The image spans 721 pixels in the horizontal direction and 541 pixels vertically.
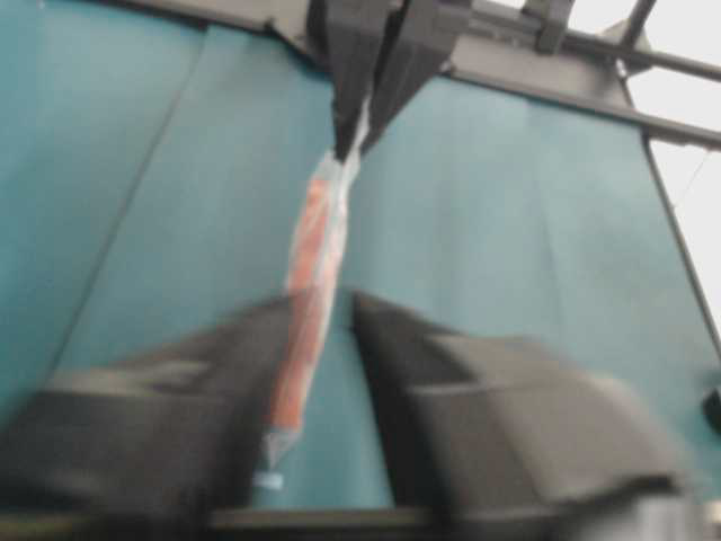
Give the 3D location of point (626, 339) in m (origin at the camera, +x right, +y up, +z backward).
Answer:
(0.197, -0.051, -0.503)

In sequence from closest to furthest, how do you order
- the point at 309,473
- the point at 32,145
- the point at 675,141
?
1. the point at 309,473
2. the point at 32,145
3. the point at 675,141

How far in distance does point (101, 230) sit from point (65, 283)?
51 mm

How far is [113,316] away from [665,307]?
0.394 metres

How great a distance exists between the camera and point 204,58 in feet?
2.129

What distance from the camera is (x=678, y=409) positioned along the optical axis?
1.540 feet

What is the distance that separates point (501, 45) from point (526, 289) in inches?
14.49

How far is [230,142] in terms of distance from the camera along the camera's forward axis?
22.30 inches

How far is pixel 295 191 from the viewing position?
0.540m

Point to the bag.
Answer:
(311, 259)

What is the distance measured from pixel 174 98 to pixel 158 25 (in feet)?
0.427

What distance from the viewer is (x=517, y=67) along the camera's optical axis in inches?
29.43

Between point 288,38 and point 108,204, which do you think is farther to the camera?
point 288,38

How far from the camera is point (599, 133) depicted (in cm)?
70.5

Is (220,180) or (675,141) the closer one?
(220,180)

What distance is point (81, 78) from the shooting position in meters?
0.600

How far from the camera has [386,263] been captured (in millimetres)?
503

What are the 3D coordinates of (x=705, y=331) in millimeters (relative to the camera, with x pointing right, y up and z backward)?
(265, -48, -527)
